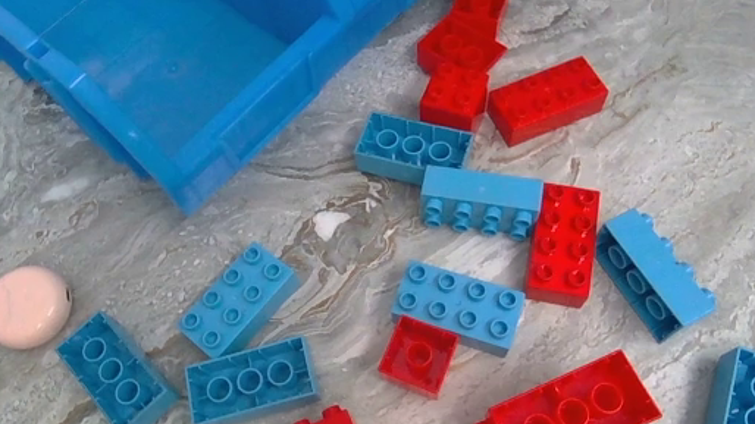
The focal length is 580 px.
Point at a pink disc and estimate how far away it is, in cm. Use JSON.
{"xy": [27, 307], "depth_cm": 32.4}
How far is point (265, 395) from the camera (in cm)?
30.1
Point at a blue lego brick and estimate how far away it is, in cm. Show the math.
Position in the image: (102, 355)
Edge pixels: (91, 397), (143, 354)
Size in pixels = √((143 - 91)² + (397 - 354)²) = 67 px
Physical size ≈ 3.5 cm
Depth = focal length · physical size / size in pixels = 580 · 3.5 / 67 = 30.3 cm
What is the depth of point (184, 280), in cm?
34.2
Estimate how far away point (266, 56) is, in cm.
40.0
